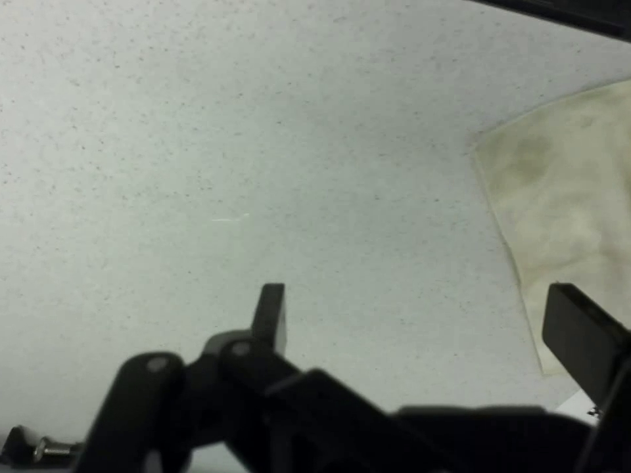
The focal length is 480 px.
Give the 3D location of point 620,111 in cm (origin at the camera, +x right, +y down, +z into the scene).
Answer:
(21.6, -8.9, 34.1)

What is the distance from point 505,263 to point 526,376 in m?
0.154

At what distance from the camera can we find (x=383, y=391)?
0.529 meters

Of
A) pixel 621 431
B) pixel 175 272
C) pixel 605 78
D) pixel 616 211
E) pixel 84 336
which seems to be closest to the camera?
pixel 621 431

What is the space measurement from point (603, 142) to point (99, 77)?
1.238 ft

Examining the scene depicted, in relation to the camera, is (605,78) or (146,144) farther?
(146,144)

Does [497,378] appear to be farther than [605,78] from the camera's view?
Yes

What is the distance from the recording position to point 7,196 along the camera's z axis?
420mm

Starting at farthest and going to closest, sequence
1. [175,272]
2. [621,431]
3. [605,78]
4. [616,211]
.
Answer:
[175,272]
[616,211]
[605,78]
[621,431]

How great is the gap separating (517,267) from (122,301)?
1.229ft

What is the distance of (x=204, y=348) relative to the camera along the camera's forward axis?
50.2 centimetres

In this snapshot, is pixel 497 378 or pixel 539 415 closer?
pixel 539 415

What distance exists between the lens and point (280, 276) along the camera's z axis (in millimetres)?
452

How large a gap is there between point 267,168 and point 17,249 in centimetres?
25.4

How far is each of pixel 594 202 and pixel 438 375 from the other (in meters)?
0.236

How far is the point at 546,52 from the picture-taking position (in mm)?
331

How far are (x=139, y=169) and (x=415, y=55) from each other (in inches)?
9.25

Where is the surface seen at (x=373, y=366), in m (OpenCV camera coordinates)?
(0.061, 0.137, 0.509)

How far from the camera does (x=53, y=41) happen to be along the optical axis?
349mm

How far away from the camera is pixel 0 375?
21.58 inches

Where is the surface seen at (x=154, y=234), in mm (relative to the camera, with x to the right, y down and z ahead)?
(-145, -2, 434)

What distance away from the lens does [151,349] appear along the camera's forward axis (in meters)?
0.526

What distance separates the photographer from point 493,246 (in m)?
0.420
